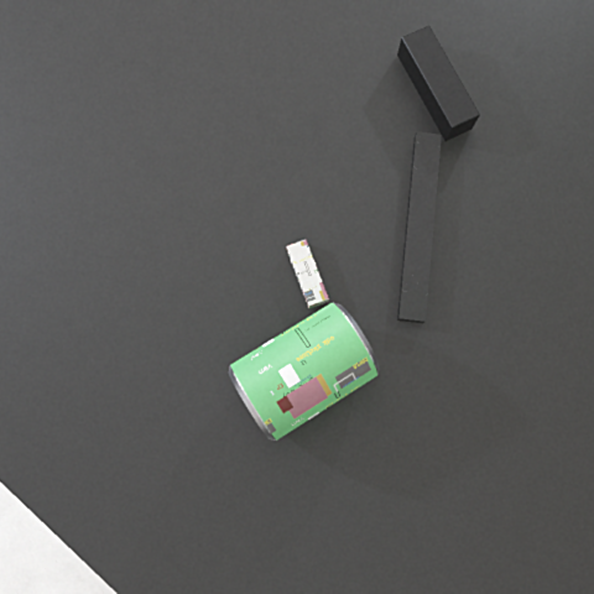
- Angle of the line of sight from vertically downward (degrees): 11 deg
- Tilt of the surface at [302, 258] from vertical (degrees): 90 deg
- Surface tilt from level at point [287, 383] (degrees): 6 deg
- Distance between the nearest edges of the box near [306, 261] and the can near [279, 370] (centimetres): 1.4 centimeters
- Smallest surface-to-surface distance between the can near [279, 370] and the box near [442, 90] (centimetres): 20.2 centimeters
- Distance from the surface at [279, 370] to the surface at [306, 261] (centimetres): 12.1 centimeters
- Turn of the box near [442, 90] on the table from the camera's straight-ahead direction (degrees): 23 deg
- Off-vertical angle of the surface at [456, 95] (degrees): 90 deg
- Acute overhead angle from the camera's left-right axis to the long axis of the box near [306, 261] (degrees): 70 deg
